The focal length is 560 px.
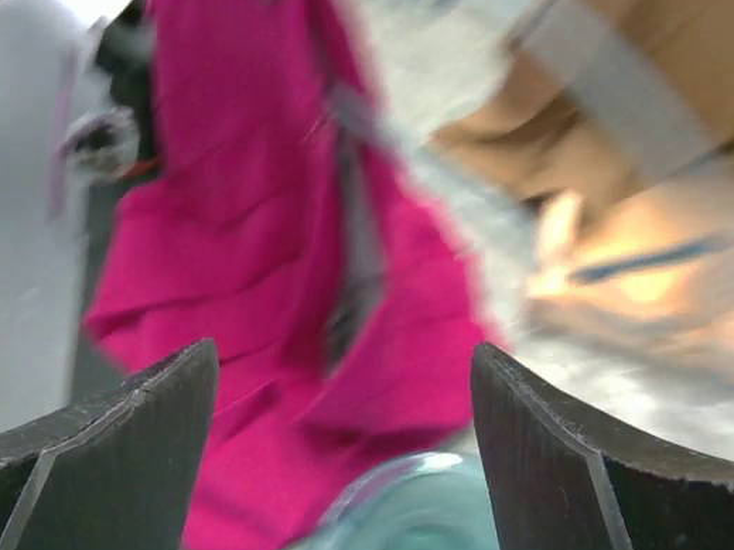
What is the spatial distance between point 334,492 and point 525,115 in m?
0.385

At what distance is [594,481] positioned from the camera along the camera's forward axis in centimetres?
7.1

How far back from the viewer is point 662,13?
45.0 centimetres

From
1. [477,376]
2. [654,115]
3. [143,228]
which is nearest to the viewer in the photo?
[477,376]

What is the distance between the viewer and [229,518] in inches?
14.53

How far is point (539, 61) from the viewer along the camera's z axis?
1.628 ft

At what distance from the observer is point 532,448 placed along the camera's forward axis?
97 millimetres

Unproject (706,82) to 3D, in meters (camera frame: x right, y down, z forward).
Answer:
(0.297, -0.168, 0.488)

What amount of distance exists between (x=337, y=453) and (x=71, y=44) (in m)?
0.570

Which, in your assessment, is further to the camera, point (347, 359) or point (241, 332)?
point (241, 332)

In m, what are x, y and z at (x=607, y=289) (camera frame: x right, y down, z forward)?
(0.185, 0.011, 0.428)

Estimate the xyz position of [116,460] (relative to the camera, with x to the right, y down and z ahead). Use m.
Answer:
(-0.041, 0.031, 0.090)

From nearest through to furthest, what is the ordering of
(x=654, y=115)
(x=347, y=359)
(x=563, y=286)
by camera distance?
(x=347, y=359) → (x=563, y=286) → (x=654, y=115)

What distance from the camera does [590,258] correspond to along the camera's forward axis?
495 mm

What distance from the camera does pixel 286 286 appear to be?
0.445 metres

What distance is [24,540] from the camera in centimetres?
6.6

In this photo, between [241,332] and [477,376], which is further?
[241,332]

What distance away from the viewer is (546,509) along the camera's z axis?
0.297 ft

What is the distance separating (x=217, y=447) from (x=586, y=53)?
0.431m

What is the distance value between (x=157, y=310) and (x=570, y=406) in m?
0.411

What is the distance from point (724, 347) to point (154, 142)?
21.10 inches

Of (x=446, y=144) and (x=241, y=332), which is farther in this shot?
(x=446, y=144)

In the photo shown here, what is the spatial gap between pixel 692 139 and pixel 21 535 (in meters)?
0.602
